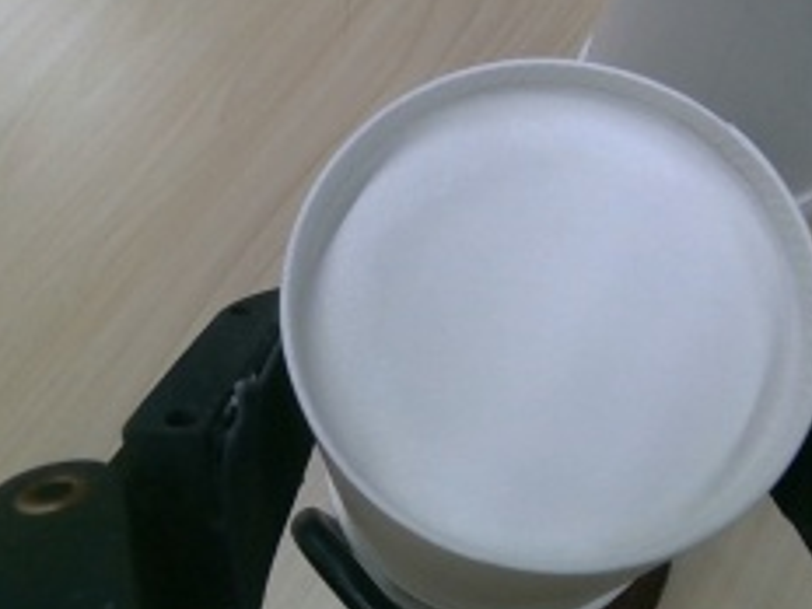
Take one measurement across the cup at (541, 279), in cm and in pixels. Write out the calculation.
Physical span ≈ 5.4 cm
Edges: (472, 72), (639, 573)
Span in the image = √((639 − 472)² + (573 − 72)²) = 528 px
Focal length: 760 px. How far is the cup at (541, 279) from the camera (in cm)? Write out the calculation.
Depth = focal length × physical span / span in the image = 760 × 5.4 / 528 = 7.8 cm
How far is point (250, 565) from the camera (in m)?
0.078
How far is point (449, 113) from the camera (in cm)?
8.5
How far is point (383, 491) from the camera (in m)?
0.072
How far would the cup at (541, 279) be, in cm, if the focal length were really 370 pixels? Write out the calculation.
Depth = focal length × physical span / span in the image = 370 × 5.4 / 528 = 3.8 cm
